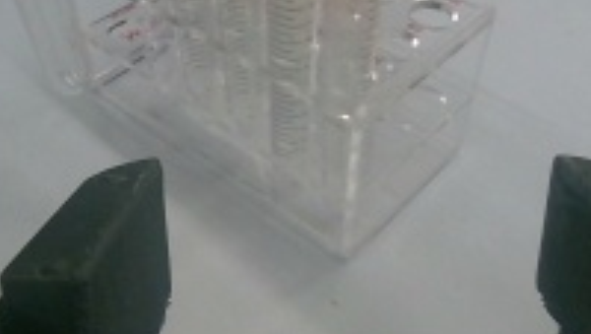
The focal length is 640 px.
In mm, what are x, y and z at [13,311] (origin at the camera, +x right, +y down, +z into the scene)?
(-31, 16, 71)

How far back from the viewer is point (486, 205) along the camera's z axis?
262 mm

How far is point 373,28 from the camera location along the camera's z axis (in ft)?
0.613

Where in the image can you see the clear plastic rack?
(394, 152)

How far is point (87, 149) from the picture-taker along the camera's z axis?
283 mm

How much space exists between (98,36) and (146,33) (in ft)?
0.117

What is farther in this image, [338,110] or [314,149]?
[314,149]

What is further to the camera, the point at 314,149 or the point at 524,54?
the point at 524,54

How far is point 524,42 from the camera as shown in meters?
0.340

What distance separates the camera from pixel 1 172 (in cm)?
27.3

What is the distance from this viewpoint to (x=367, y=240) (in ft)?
0.813

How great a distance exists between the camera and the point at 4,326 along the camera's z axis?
7.1cm

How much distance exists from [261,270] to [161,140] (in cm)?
8.3

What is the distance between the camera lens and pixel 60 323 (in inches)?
2.77

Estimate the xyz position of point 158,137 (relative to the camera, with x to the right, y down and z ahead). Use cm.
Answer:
(-6.1, -1.3, 28.8)

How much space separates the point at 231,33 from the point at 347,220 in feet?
0.255

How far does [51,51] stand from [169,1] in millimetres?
84

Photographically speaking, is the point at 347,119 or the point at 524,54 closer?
the point at 347,119
